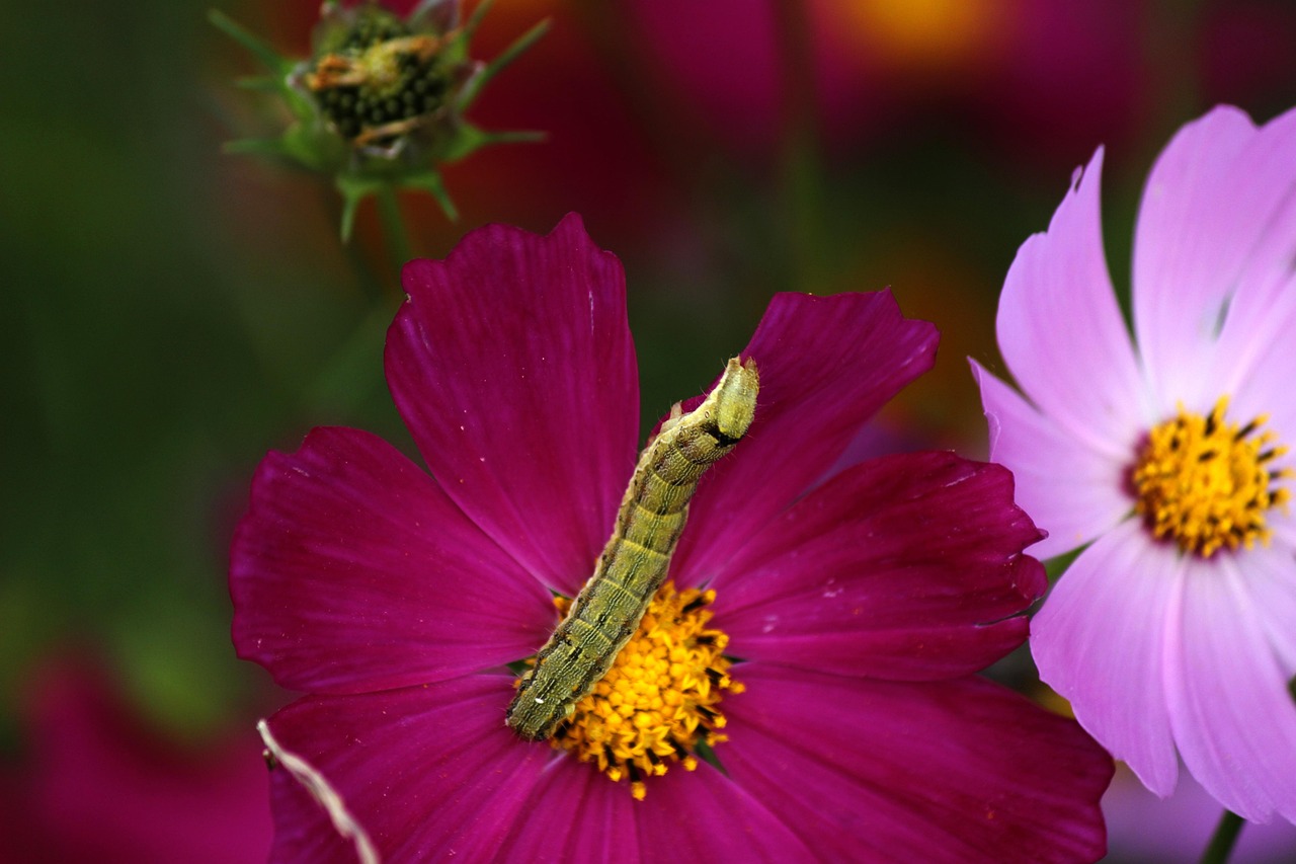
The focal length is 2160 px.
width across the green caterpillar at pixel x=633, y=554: 0.005 m
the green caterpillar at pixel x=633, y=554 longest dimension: 0.033 m
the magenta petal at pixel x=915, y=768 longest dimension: 0.029 m
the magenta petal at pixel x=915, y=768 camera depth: 0.165 m
